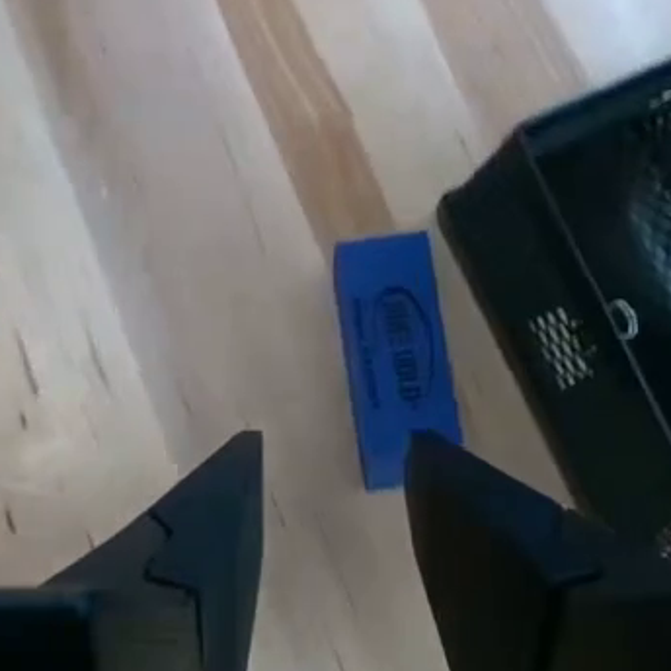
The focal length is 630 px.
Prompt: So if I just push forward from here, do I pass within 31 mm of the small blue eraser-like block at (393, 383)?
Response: yes

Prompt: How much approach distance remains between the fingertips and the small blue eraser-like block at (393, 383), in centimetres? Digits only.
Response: 1.6

